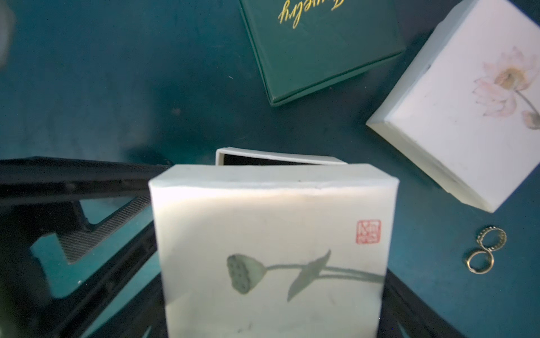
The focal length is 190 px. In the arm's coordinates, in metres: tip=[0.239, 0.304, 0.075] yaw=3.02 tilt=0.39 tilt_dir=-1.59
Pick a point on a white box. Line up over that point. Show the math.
White box: pixel (458, 116)
Where the gripper would land: (273, 221)
Offset right in the picture ≈ 0.111 m
Offset up in the picture ≈ 0.076 m
Picture right, in the arm's axes = (cos(yaw), sin(yaw)) = (cos(3.02), sin(3.02)) = (-0.993, 0.121)
Picture up, in the arm's axes = (-sin(yaw), cos(yaw)) = (-0.121, -0.993)
Move = offset right * picture right + offset up * picture up = 0.111 * (-0.993, 0.121) + 0.076 * (-0.121, -0.993) = (-0.119, -0.062) m
Goal = tip + move = (0.239, 0.304) + (-0.119, -0.062) = (0.120, 0.242) m
Distance to move = sqrt((-0.119)^2 + (-0.062)^2) = 0.134 m
Lined up before moving (within 0.02 m)? 0.134 >= 0.02, so no
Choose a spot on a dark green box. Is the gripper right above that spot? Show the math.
Dark green box: pixel (315, 46)
Where the gripper would land: (273, 221)
Offset right in the picture ≈ 0.025 m
Offset up in the picture ≈ 0.115 m
Picture right, in the arm's axes = (cos(yaw), sin(yaw)) = (cos(3.02), sin(3.02)) = (-0.993, 0.121)
Picture up, in the arm's axes = (-sin(yaw), cos(yaw)) = (-0.121, -0.993)
Move = offset right * picture right + offset up * picture up = 0.025 * (-0.993, 0.121) + 0.115 * (-0.121, -0.993) = (-0.039, -0.111) m
Goal = tip + move = (0.239, 0.304) + (-0.039, -0.111) = (0.200, 0.193) m
Distance to move = sqrt((-0.039)^2 + (-0.111)^2) = 0.118 m
Lined up (within 0.02 m)? 0.118 >= 0.02, so no
